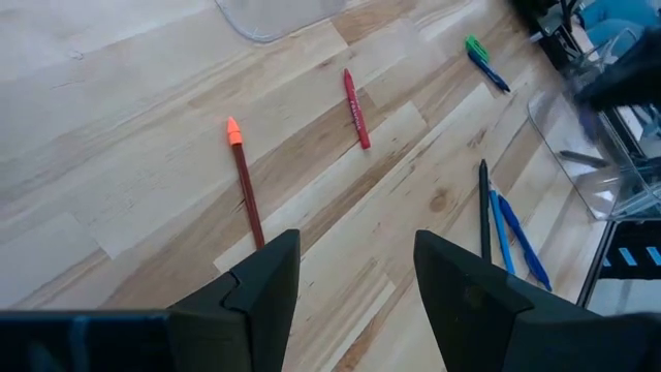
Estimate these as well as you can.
Input: To bring the pencil @ column 245, row 181 to the crayon @ column 355, row 106, should the robot move it toward the left or the right side of the image?
Output: right
Input: Which direction on screen, down or up, brings the pencil @ column 245, row 181 to the crayon @ column 355, row 106?
Output: up
Input: Quick check: if the gripper pushes 10 cm straight ahead, do the fingertips stop short of the crayon @ column 355, row 106? (yes/no)
Output: yes
Input: Would the fingertips end up short of the pencil @ column 245, row 181 if the gripper moved forward exactly 20 cm? (yes/no)
Output: no
